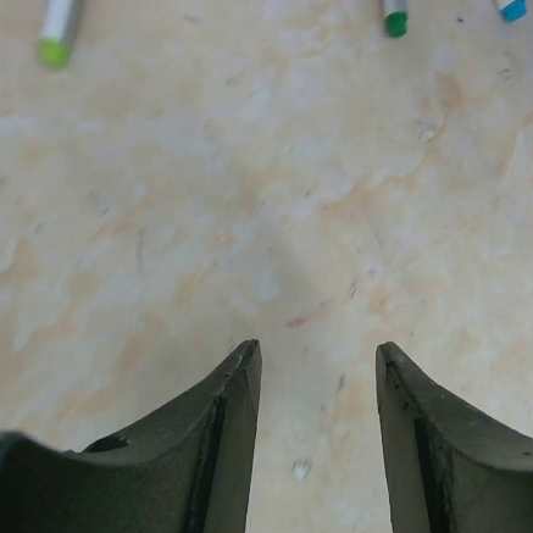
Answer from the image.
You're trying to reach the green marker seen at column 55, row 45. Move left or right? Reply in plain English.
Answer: To center on the green marker seen at column 55, row 45, the arm must translate left.
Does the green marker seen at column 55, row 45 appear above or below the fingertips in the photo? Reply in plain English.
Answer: The green marker seen at column 55, row 45 appears above the fingertips in the photo.
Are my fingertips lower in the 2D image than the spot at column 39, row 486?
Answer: No.
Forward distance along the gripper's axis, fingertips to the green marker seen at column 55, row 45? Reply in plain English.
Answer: Counting only the direction the gripper points, the green marker seen at column 55, row 45 is ahead of the jaw tips by 11.1 cm.
